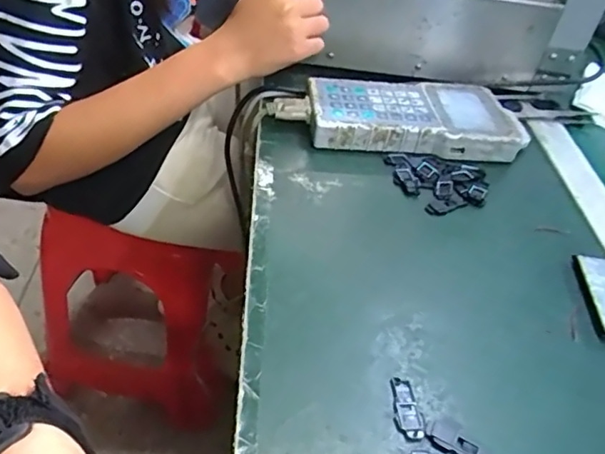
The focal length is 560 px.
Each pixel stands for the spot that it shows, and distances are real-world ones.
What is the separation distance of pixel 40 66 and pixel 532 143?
49.9 cm

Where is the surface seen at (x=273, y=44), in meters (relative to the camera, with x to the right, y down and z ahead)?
(-0.028, -0.178, 0.548)

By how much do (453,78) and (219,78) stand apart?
0.258m

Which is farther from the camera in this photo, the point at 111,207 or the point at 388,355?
the point at 111,207

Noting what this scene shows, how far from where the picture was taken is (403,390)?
0.351 m

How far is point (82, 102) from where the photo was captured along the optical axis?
1.822 feet

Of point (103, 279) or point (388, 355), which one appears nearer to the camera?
point (388, 355)

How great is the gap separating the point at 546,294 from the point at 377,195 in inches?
6.19

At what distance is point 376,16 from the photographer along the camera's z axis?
23.34 inches

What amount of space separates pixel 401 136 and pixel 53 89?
34.2 centimetres

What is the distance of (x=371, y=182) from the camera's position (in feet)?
1.673

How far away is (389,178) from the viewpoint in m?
0.517

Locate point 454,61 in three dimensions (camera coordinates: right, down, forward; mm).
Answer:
(165, -180, 615)

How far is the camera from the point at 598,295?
427 mm

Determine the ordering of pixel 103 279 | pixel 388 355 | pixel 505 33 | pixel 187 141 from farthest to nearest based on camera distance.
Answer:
pixel 103 279, pixel 187 141, pixel 505 33, pixel 388 355

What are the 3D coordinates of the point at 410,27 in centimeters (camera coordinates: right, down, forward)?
(11.4, -21.1, 59.6)

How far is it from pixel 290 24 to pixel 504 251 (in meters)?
0.296

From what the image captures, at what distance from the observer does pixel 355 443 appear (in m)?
0.322

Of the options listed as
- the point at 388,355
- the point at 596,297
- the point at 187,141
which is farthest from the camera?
the point at 187,141

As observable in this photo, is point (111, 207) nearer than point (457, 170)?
No

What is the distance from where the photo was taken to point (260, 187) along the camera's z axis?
1.600 ft

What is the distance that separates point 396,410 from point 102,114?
0.415 meters

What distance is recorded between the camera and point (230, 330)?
108.3cm
